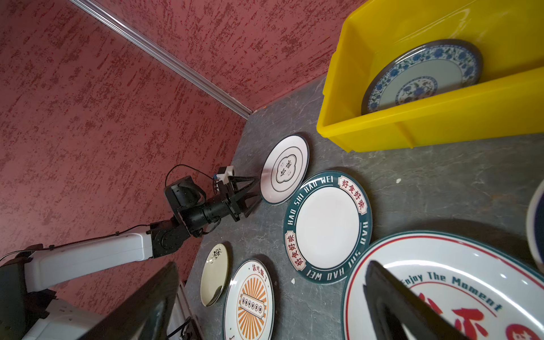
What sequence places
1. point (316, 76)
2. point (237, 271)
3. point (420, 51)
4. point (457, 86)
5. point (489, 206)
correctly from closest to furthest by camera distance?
point (489, 206), point (457, 86), point (420, 51), point (237, 271), point (316, 76)

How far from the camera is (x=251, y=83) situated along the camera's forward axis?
734mm

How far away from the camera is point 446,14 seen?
30.5 centimetres

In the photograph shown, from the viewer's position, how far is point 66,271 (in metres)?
0.339

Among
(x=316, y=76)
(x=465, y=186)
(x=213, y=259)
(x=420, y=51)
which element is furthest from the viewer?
(x=213, y=259)

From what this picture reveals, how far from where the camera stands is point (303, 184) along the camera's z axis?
15.94 inches

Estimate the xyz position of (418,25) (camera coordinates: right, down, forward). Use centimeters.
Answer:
(26.1, -22.9, 33.2)

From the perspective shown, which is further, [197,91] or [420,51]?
[197,91]

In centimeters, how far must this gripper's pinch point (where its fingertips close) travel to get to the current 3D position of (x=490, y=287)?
22.1

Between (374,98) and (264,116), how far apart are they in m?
0.467

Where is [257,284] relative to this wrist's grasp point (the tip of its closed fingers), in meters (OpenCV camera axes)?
(-0.026, 0.190, 0.322)

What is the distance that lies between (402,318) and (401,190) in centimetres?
24.7

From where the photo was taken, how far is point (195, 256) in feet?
2.621

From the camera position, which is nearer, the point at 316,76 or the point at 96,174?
the point at 316,76

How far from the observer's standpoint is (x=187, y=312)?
0.624 meters

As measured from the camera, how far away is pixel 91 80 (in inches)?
24.62

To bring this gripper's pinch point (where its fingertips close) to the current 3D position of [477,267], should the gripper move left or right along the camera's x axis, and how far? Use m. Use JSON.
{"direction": "right", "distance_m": 0.197}

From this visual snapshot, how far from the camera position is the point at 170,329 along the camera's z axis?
670 mm

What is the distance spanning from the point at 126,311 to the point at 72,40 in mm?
892

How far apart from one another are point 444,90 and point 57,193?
3.134 ft

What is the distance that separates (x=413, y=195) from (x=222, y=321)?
46.2 cm

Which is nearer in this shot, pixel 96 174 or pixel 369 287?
pixel 369 287

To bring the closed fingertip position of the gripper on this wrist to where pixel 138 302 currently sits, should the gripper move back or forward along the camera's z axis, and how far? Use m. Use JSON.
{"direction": "back", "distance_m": 0.027}

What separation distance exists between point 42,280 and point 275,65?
691mm

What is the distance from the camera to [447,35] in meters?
0.295

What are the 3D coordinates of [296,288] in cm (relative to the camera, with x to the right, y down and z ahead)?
(5.0, 20.5, 34.4)

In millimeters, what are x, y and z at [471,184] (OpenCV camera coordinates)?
(232, 19, 217)
